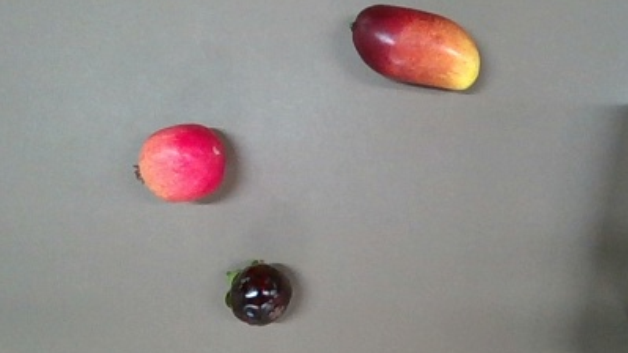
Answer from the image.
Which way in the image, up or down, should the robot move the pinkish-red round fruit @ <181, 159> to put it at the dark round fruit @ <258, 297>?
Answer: down
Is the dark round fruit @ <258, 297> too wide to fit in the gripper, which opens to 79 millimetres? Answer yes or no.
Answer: no
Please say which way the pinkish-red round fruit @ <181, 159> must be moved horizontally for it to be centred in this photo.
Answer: right
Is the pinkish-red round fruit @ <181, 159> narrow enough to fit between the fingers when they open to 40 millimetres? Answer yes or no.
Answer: no
